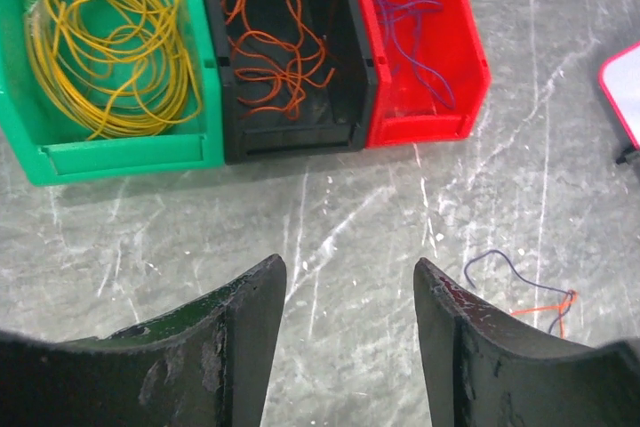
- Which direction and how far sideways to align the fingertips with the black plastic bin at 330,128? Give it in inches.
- My estimate is 0.9 in to the left.
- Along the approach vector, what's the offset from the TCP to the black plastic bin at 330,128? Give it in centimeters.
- Approx. 17.6 cm.
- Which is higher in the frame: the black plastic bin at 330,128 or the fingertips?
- The black plastic bin at 330,128 is higher in the frame.
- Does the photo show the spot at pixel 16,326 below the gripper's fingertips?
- Yes.
